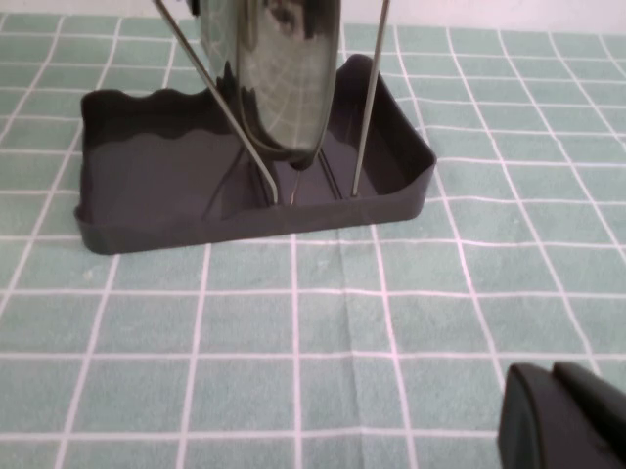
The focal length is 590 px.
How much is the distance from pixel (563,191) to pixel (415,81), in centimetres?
16.0 cm
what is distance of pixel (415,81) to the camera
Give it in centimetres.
49.0 cm
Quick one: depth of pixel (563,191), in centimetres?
39.6 cm
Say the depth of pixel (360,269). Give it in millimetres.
331 mm
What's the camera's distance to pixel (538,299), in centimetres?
32.5 cm
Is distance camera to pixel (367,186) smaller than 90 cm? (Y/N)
Y
